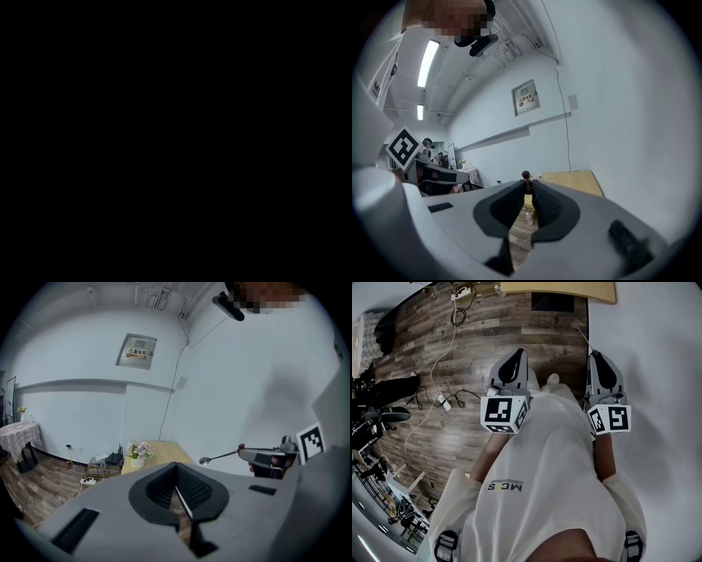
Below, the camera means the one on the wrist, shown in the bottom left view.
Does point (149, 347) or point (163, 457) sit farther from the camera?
Point (149, 347).
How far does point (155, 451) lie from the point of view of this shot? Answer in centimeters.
83.5cm.
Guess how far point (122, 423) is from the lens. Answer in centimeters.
101.9cm.
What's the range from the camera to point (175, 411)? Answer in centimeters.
124.6cm.
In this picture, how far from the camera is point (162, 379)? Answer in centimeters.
104.7cm.
